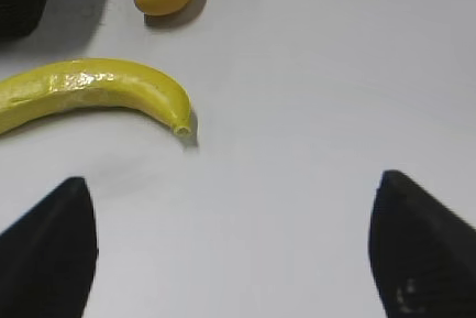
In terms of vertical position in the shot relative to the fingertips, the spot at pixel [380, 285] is further down.
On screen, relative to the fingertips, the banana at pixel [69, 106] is higher.
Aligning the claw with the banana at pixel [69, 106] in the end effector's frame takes 12 centimetres to the left and 10 centimetres down.
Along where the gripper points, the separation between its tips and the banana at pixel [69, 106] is 28 centimetres.
